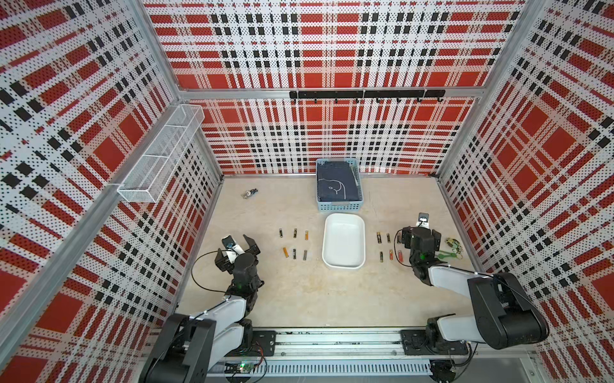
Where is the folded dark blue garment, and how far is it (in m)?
(337, 181), 1.097 m
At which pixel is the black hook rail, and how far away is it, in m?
(420, 93), 0.901 m
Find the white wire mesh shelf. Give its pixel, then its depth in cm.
(149, 178), 70.7 cm
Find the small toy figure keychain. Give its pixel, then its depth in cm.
(245, 195), 113.0 cm
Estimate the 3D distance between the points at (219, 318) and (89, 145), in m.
0.528
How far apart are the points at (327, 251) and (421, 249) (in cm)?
38.0
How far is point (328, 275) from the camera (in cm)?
89.6
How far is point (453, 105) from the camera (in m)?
0.986
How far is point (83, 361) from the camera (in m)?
0.555
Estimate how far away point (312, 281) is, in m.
0.884
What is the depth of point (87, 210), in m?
0.568
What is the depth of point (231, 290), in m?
0.687
